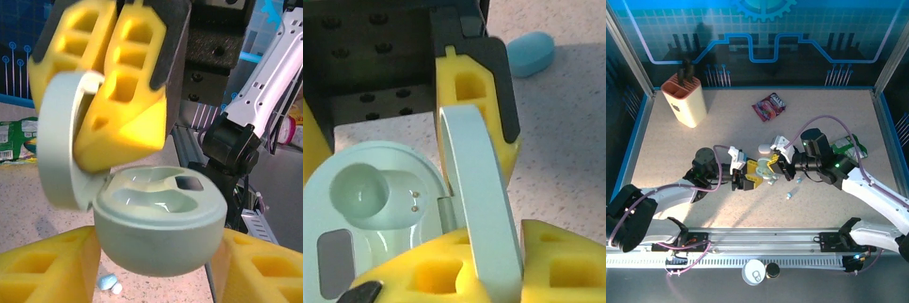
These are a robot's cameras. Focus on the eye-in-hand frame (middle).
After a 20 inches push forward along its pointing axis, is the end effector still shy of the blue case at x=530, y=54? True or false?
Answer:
False.
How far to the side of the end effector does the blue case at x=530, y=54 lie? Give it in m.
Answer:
Right by 0.026 meters.
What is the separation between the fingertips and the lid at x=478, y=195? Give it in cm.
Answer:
3.1 centimeters.
